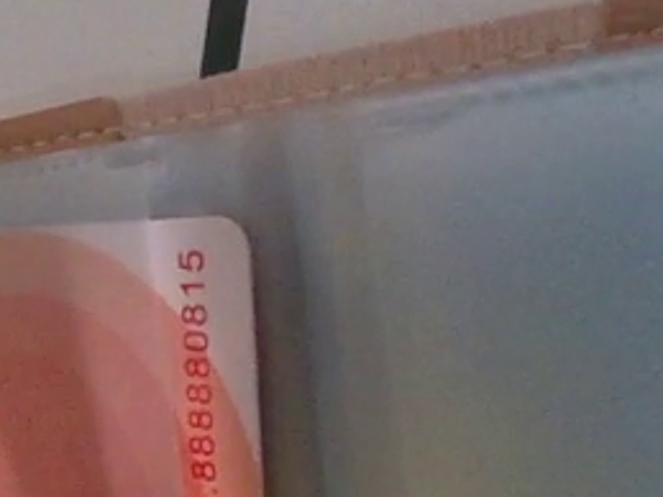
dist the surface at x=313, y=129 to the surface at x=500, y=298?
Measured in 3D, the distance from the surface at x=313, y=129 to the surface at x=500, y=298 is 0.8 in.
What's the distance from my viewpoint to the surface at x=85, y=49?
The surface at x=85, y=49 has a depth from the camera of 3.9 in.
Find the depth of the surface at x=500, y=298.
The image puts the surface at x=500, y=298 at a depth of 3.2 in.
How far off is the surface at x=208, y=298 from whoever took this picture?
The camera is separated from the surface at x=208, y=298 by 3.5 in.
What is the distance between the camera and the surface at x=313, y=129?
From the viewpoint of this photo, the surface at x=313, y=129 is 3.5 in away.
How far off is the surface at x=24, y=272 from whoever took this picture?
The image puts the surface at x=24, y=272 at a depth of 3.8 in.
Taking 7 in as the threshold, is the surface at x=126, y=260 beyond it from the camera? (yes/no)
No
